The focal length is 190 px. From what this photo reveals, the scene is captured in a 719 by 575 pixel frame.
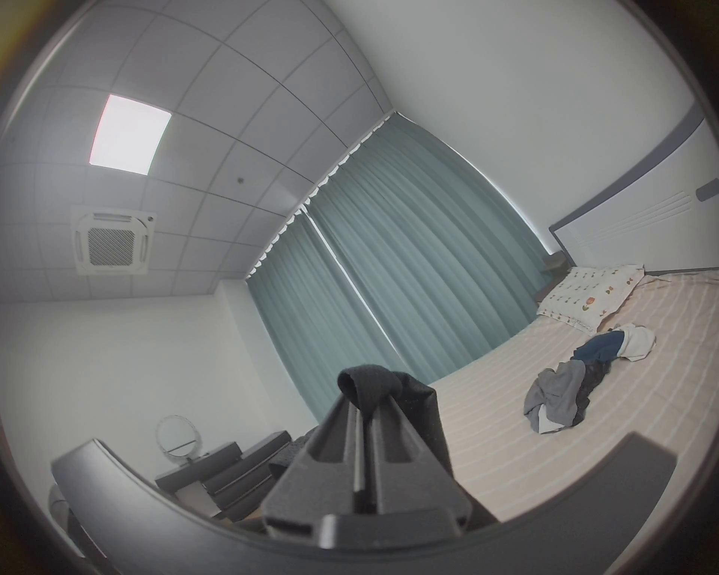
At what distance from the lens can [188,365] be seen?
6.025 ft

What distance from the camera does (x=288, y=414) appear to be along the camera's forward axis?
7.189 ft

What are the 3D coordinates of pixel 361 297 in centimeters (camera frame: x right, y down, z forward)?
(2.9, 9.6, 205.1)

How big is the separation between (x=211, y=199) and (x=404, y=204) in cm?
197.9

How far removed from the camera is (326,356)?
228.2 cm

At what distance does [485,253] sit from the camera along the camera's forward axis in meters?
1.504

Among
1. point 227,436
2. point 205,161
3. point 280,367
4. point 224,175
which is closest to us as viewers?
point 205,161

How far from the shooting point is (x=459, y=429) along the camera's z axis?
687mm

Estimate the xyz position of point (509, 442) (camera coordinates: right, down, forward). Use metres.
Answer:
(0.505, 0.517, 0.434)

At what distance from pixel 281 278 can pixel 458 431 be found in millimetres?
2585

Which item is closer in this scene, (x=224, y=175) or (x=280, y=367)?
(x=224, y=175)

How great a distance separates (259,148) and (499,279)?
2.488m

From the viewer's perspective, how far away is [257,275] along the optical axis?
2.876 m

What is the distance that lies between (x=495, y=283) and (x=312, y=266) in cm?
196.8

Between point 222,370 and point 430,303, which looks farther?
point 222,370

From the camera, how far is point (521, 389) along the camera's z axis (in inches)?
24.87

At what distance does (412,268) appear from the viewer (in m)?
1.803

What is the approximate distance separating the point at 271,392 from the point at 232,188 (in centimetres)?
247.9

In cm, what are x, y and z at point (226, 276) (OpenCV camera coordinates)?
(-206.5, -18.5, 266.9)

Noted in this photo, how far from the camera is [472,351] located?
1.556m

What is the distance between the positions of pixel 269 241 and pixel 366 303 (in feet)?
5.782

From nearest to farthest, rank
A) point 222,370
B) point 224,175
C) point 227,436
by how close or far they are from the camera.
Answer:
1. point 224,175
2. point 227,436
3. point 222,370

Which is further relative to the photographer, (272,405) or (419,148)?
(272,405)
